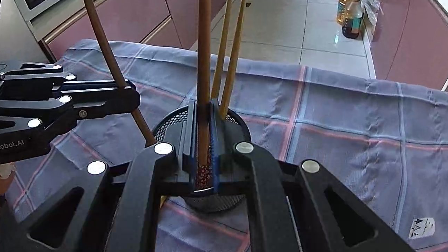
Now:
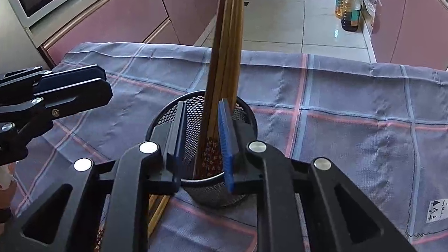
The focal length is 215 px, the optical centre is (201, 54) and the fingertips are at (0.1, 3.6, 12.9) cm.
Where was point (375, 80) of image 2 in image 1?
[370, 97]
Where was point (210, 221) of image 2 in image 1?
[202, 224]
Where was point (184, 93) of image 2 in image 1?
[183, 98]
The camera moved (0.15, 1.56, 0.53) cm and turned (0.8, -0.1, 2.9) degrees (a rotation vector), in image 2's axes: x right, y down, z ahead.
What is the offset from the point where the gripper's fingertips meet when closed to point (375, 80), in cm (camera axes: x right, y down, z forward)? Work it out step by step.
Match in image 1: (370, 97)
Lens distortion: too large to triangulate
Depth by eye ≈ 22.5 cm
Right of the camera ≈ 24.5 cm
Down from the camera ≈ 3.6 cm
Offset = (right, down, depth) - fingertips = (24.5, 3.6, 22.5) - (0.1, 3.6, 12.9) = (24.4, 0.0, 9.6) cm
Between the fingers? no
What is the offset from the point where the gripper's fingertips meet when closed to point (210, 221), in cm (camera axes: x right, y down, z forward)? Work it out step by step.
Match in image 1: (202, 224)
Lens distortion: too large to triangulate
Depth by eye ≈ 16.8 cm
Right of the camera ≈ 1.0 cm
Down from the camera ≈ 16.8 cm
Offset = (right, down, depth) - fingertips = (1.0, 16.8, 16.8) - (0.1, 3.6, 12.9) = (0.9, 13.2, 3.9) cm
Between the fingers? no
